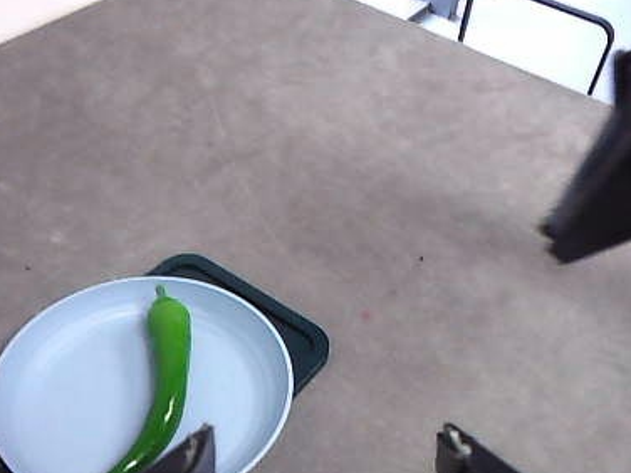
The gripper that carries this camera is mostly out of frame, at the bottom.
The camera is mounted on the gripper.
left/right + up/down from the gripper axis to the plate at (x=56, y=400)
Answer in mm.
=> 188 mm left; 180 mm down.
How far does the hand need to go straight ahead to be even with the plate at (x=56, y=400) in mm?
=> 356 mm.
